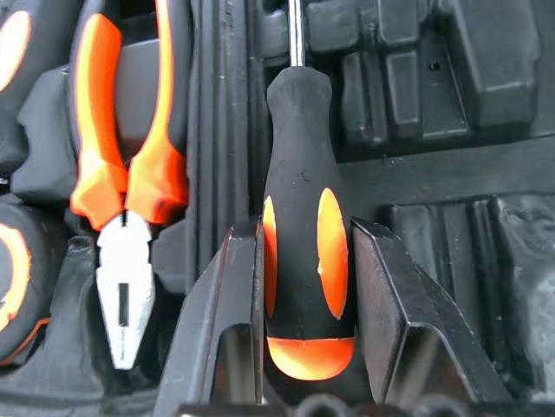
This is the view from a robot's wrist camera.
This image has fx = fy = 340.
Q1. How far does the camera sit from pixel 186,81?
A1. 121 millimetres

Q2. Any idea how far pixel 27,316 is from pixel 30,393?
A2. 26 millimetres

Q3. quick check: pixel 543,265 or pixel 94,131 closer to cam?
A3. pixel 543,265

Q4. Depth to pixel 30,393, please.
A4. 112 millimetres

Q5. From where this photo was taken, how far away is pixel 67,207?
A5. 133 millimetres

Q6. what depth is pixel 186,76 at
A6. 121 millimetres

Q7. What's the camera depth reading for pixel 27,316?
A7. 123 millimetres

